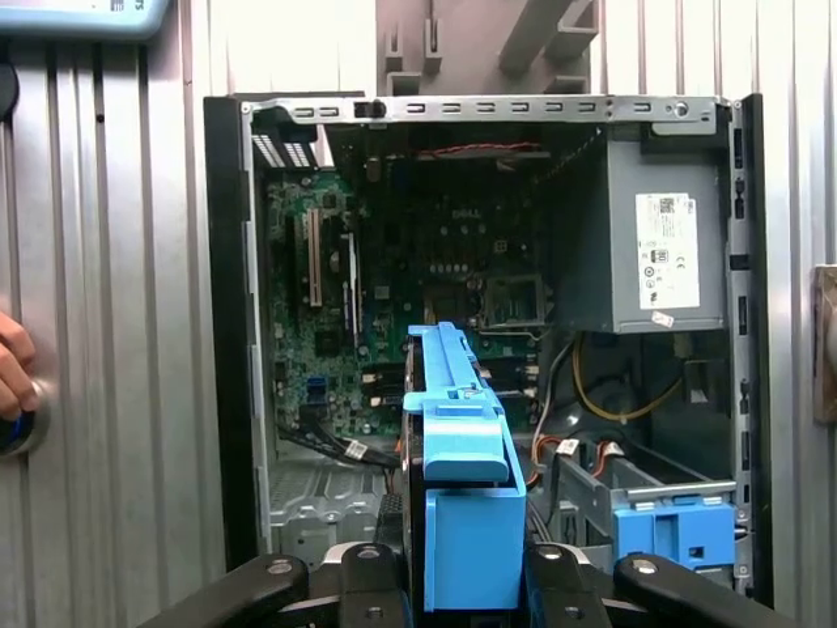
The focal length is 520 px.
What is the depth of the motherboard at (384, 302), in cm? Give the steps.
Physical size ≈ 24.8 cm
Endpoints: (271, 306), (548, 297)
Apparent size = √((548 − 271)² + (306 − 297)²) = 277 px
Depth = focal length × physical size / apparent size = 520 × 24.8 / 277 = 46.6 cm
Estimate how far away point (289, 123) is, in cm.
32.0
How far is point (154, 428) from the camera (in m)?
0.480
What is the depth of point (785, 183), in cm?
52.5
